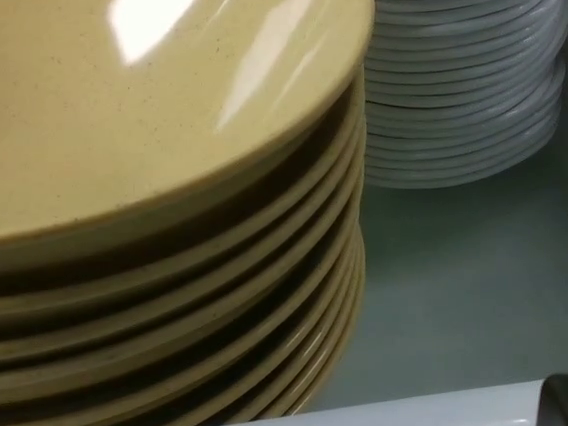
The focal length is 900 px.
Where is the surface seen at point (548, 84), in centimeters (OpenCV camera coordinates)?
(12.3, -6.0, 42.2)

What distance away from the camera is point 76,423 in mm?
221

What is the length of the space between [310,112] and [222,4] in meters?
0.126

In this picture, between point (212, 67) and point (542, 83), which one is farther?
point (542, 83)

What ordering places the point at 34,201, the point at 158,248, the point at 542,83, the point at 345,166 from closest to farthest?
the point at 158,248
the point at 345,166
the point at 34,201
the point at 542,83

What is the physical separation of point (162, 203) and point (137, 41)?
0.169 m

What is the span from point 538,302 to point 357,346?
85 millimetres

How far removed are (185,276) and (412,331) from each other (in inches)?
8.24

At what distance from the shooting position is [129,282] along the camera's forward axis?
0.202 metres

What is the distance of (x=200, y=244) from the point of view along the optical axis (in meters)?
0.213

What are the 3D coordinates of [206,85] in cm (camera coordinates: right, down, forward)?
(-2.8, -4.7, 33.0)

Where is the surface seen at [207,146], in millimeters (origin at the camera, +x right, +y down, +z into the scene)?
(-27, -24, 324)

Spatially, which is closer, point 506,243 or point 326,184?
point 326,184

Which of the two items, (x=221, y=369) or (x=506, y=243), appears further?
(x=506, y=243)

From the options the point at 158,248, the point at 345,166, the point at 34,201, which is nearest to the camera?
the point at 158,248

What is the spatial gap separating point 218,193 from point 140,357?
0.154 feet

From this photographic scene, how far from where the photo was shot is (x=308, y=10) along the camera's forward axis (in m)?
0.291

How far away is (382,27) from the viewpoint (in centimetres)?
37.3

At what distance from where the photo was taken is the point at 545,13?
15.21 inches

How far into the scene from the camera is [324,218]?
0.807ft

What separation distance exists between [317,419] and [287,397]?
63 mm

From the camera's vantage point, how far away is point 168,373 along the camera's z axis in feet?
0.754

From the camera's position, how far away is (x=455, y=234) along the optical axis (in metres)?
0.443
